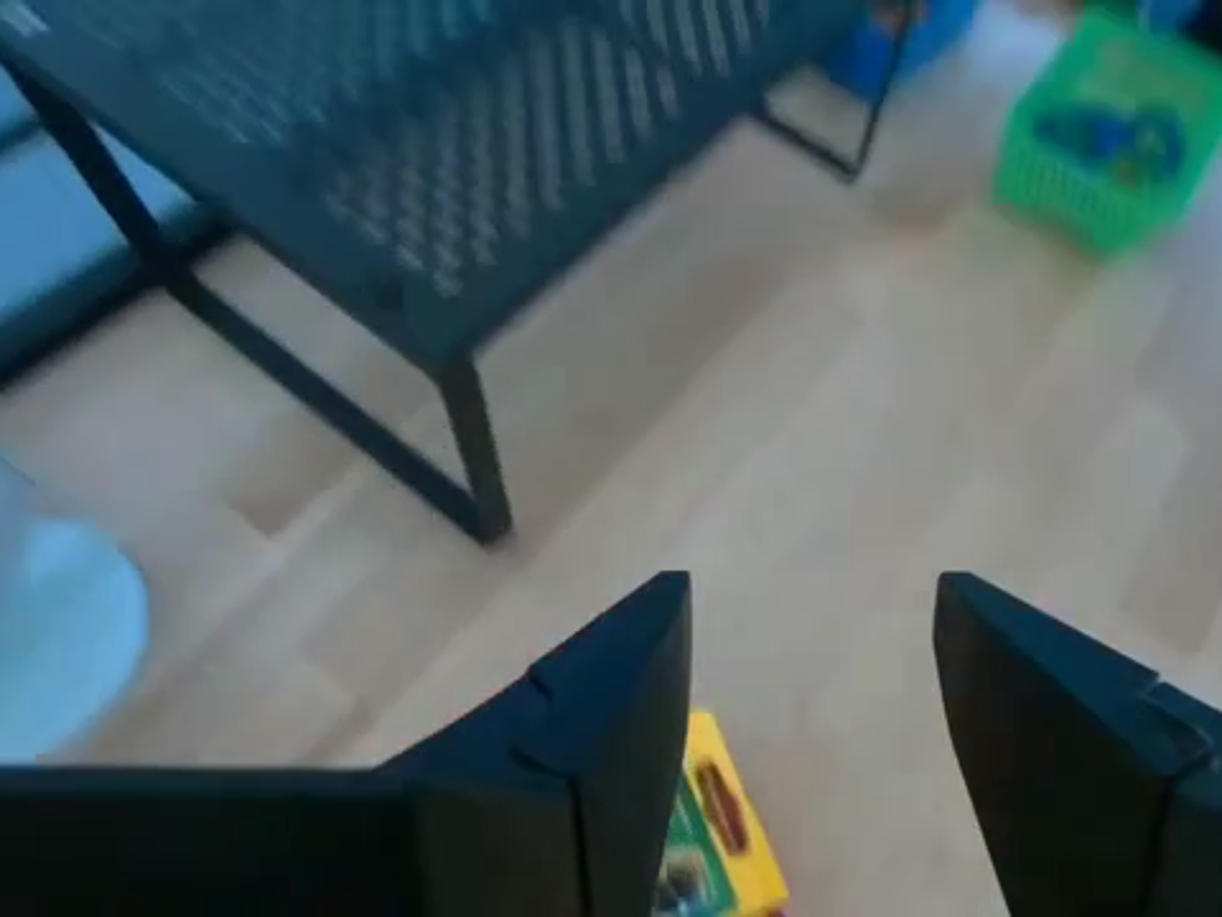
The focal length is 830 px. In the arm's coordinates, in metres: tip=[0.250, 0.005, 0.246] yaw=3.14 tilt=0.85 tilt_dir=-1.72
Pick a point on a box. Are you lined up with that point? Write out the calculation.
Box: at (714, 836)
Going straight down, the gripper lands at: (658, 811)
Gap right in the image: about 0.015 m
Gap up in the image: about -0.014 m
Image right, in the arm's axes = (cos(yaw), sin(yaw)) = (cos(3.14), sin(3.14)) = (-1.000, 0.002)
Image up, in the arm's axes = (-sin(yaw), cos(yaw)) = (-0.002, -1.000)
Move = gap right * image right + gap up * image up = 0.015 * (-1.000, 0.002) + (-0.014) * (-0.002, -1.000) = (-0.015, 0.014) m
New position = tip + move = (0.250, 0.005) + (-0.015, 0.014) = (0.235, 0.019) m
Length of the move = sqrt((-0.015)^2 + 0.014^2) = 0.021 m
Lined up (within 0.02 m)? 0.021 >= 0.02, so no
